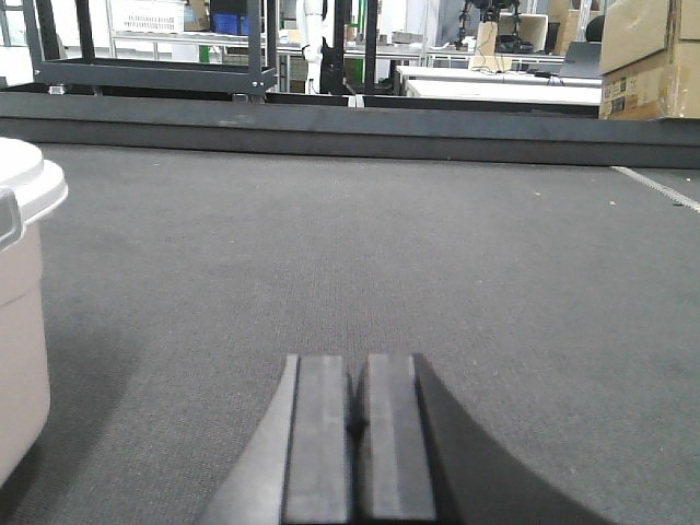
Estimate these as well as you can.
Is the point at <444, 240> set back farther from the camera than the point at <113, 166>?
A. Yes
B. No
B.
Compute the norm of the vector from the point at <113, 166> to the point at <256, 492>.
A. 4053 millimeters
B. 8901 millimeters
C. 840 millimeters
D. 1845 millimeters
C.
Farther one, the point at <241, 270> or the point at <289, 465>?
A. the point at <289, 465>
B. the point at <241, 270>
B.
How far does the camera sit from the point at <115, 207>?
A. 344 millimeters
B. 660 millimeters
B.
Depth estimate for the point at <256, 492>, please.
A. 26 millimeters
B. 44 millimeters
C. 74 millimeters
C.
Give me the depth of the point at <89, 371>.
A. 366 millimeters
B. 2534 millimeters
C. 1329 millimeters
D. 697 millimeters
A.
